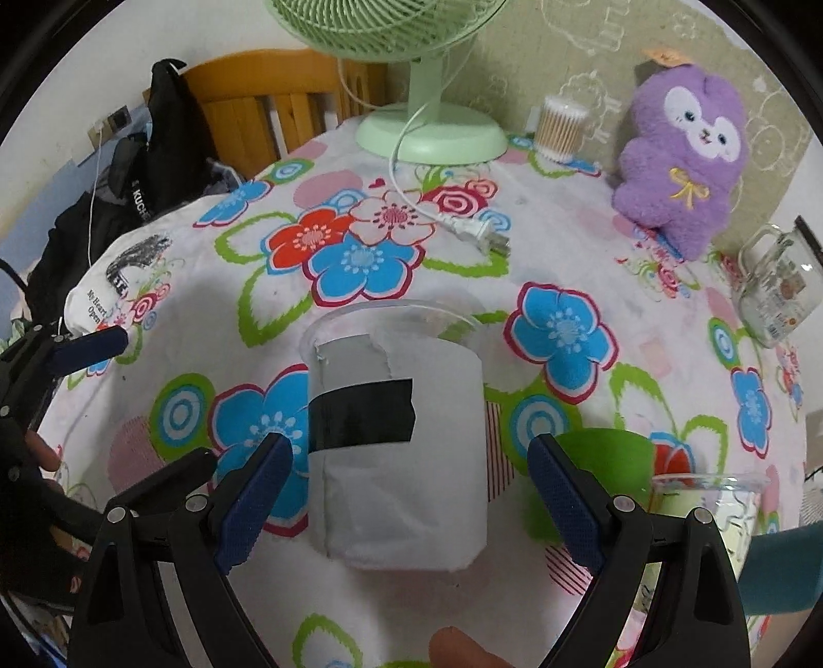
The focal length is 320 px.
Side to side, the width of the black tape strip near column 398, row 437 is about 1.7 cm.
The camera's distance to the green cup near column 607, row 449 comes out to 9.9 cm.
